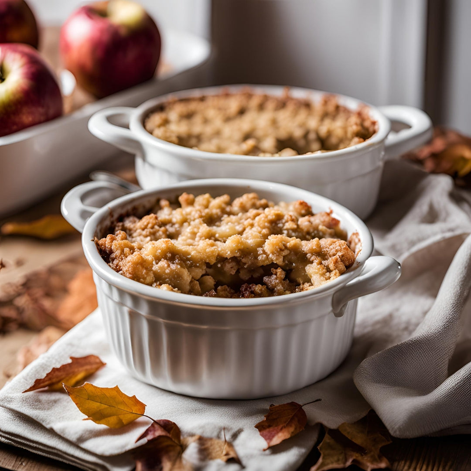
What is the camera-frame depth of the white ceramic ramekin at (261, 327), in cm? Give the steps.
Edges: (92, 276), (399, 276)
Actual size across the view: about 14.4 cm
Size in pixels = 399 - 92 = 307 px
Focal length: about 1370 px
Depth = focal length * actual size / size in pixels = 1370 * 14.4 / 307 = 64.3 cm
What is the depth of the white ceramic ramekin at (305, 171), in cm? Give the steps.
Edges: (94, 113), (403, 154)
Actual size across the view: about 17.3 cm
Size in pixels = sqrt((403 - 94)^2 + (154 - 113)^2) = 312 px
Depth = focal length * actual size / size in pixels = 1370 * 17.3 / 312 = 76.0 cm
